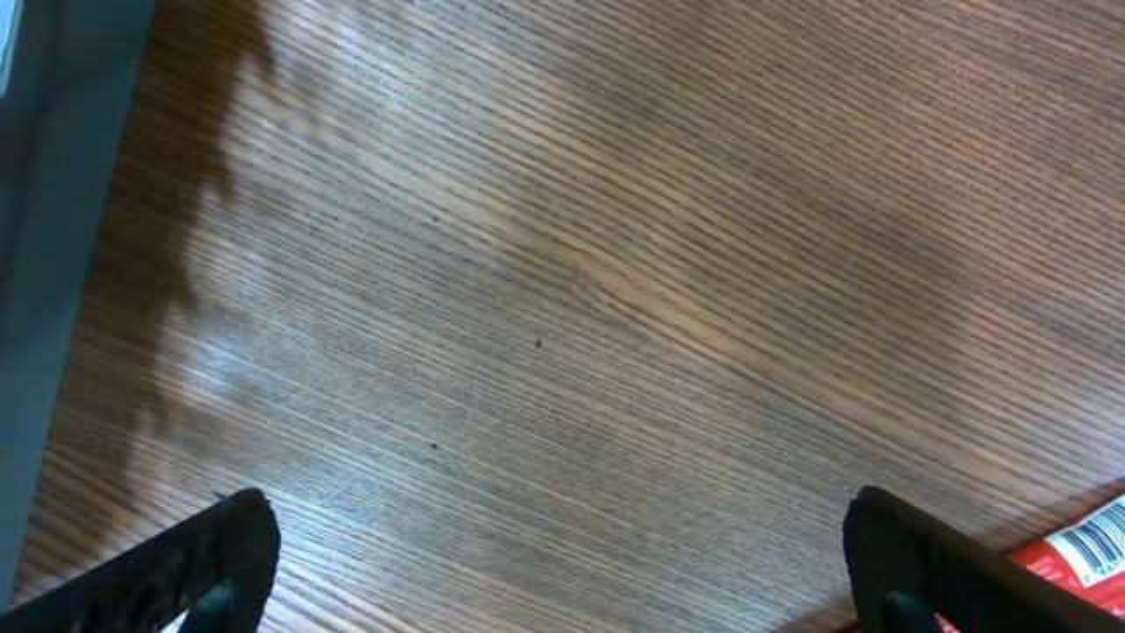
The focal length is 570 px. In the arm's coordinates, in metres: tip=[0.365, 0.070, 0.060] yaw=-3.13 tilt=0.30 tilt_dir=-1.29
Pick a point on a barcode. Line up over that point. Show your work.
Barcode: at (1087, 544)
Spot straight below the gripper: (582, 392)
Offset right in the image ~ 0.141 m
Offset up in the image ~ -0.039 m
Image right, in the arm's axes = (cos(yaw), sin(yaw)) = (cos(-3.13), sin(-3.13)) = (-1.000, -0.012)
Image up, in the arm's axes = (-sin(yaw), cos(yaw)) = (0.012, -1.000)
Move = offset right * image right + offset up * image up = 0.141 * (-1.000, -0.012) + (-0.039) * (0.012, -1.000) = (-0.141, 0.037) m
Goal = tip + move = (0.365, 0.070) + (-0.141, 0.037) = (0.224, 0.107) m
Distance to move = sqrt((-0.141)**2 + 0.037**2) = 0.146 m
Lined up before moving (within 0.02 m)? 0.146 >= 0.02, so no
